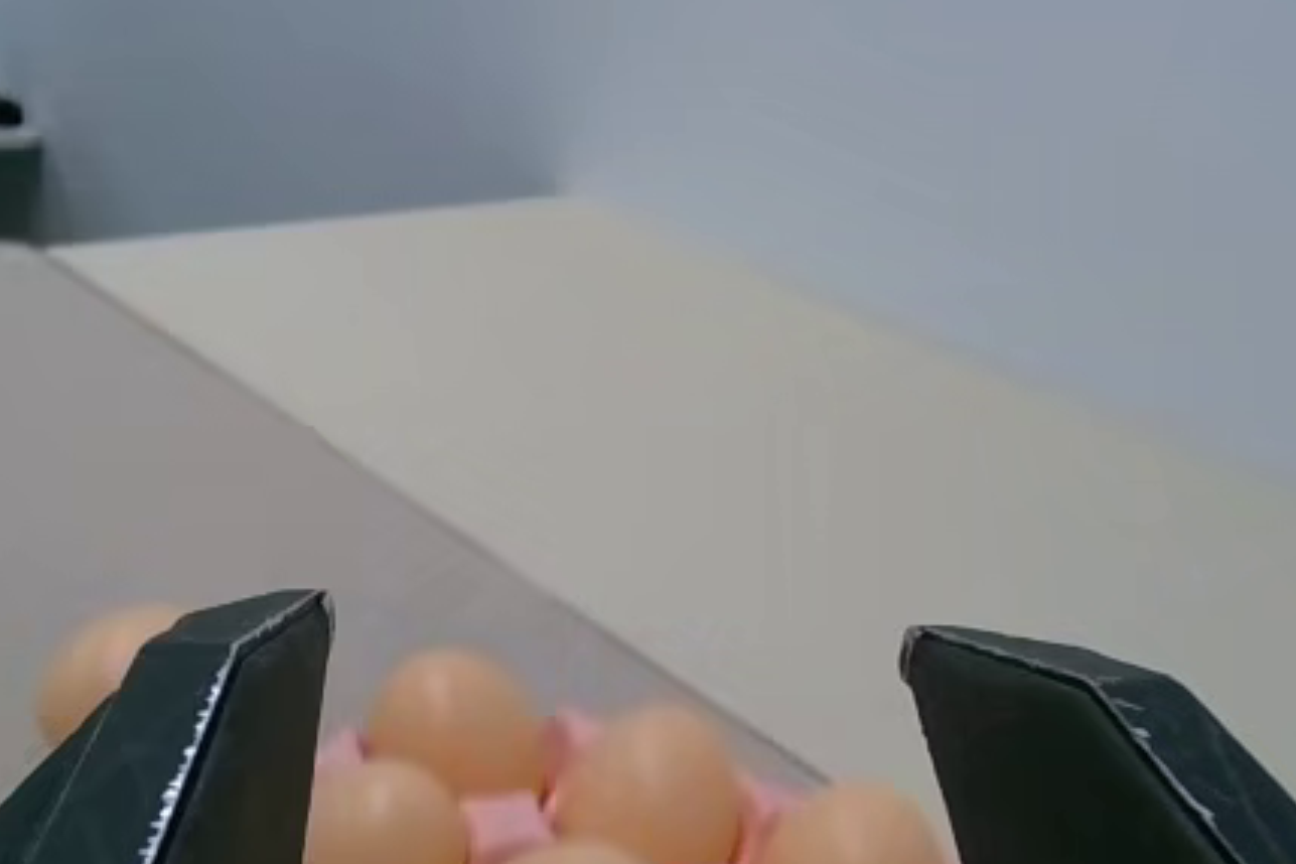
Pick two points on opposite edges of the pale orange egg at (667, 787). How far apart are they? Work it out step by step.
Actual size ≈ 3.7 cm
Endpoints: (579, 756), (744, 814)
Size in the image = √((744 − 579)² + (814 − 756)²) = 175 px
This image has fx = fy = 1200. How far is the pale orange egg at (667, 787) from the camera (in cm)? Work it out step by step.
Distance = focal length × actual size ÷ size in the image = 1200 × 3.7 ÷ 175 = 25.4 cm
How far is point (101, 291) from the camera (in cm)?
59.2
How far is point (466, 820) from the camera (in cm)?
24.6
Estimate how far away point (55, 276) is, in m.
0.599
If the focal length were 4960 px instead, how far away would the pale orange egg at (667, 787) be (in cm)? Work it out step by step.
Distance = focal length × actual size ÷ size in the image = 4960 × 3.7 ÷ 175 = 104.9 cm
